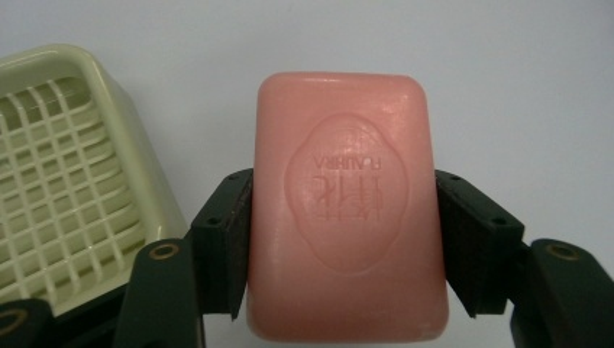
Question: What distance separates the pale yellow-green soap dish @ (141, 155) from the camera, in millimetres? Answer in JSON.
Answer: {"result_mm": 131}

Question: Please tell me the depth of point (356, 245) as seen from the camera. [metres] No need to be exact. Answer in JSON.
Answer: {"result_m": 0.07}

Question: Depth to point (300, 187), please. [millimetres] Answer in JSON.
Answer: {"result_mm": 73}

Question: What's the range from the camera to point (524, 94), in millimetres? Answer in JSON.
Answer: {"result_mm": 201}

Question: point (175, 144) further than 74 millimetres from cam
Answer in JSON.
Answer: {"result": true}

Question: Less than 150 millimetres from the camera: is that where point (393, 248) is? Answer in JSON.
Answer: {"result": true}

